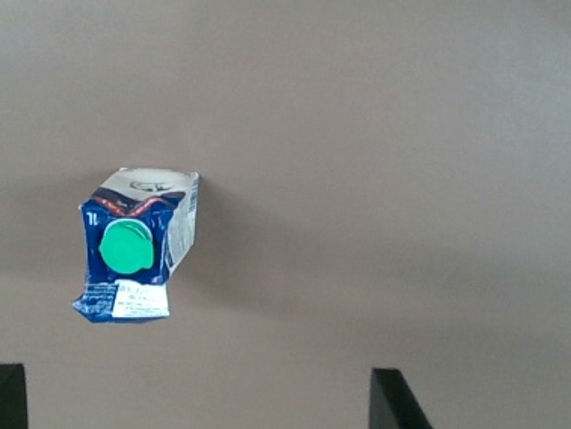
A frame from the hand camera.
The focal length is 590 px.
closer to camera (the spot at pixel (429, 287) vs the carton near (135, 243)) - the carton near (135, 243)
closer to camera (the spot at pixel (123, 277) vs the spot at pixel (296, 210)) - the spot at pixel (123, 277)
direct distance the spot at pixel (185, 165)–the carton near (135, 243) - 20.7 cm
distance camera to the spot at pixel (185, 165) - 54.5 cm
